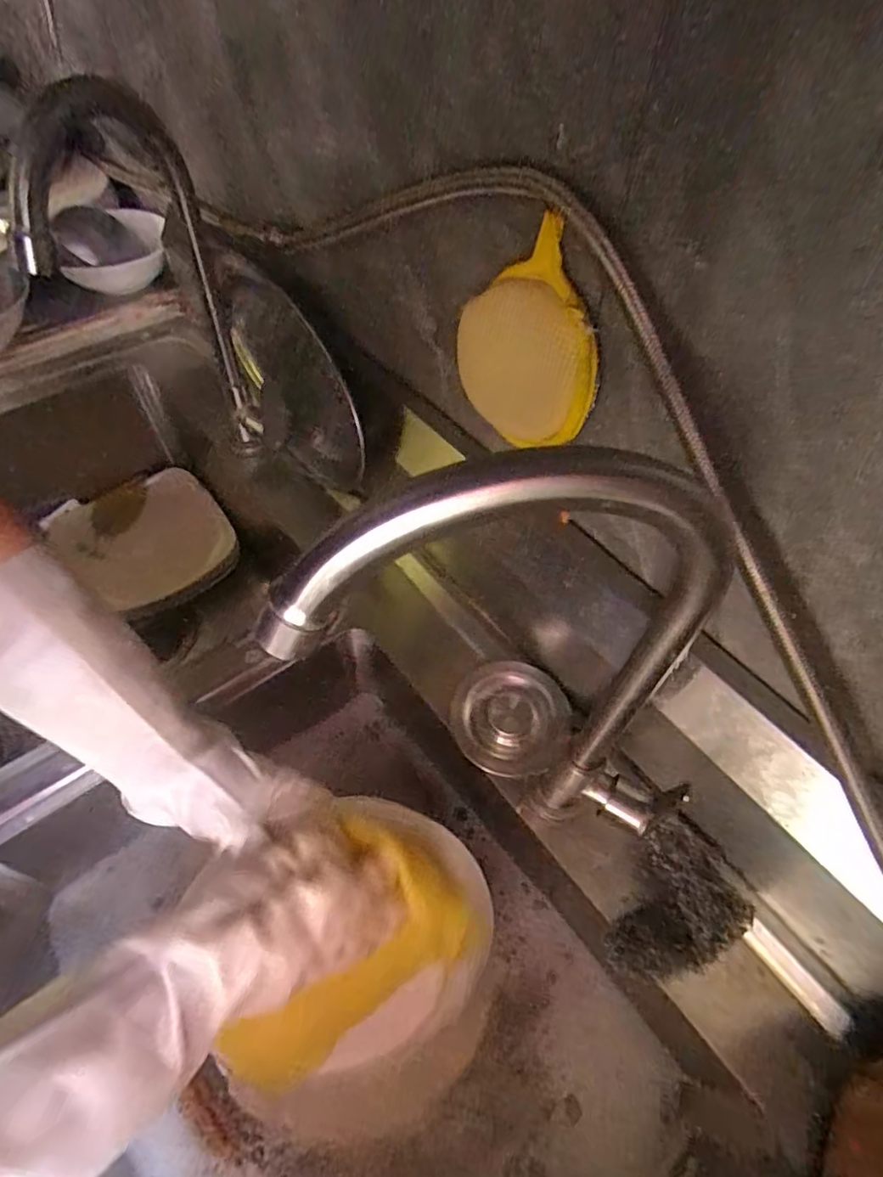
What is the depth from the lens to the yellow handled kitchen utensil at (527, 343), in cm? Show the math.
Edge pixels: (547, 209), (514, 447)
Real span across the line of sight ≈ 13.5 cm
Apparent span = √((547 − 514)² + (447 − 209)²) = 240 px
Focal length ≈ 590 px
Depth = focal length × real span / apparent span = 590 × 13.5 / 240 = 33.2 cm
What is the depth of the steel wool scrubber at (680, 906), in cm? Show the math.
Edge pixels: (719, 847), (614, 959)
Real span across the line of sight ≈ 9.4 cm
Apparent span = √((719 − 614)² + (959 − 847)²) = 154 px
Depth = focal length × real span / apparent span = 590 × 9.4 / 154 = 36.0 cm
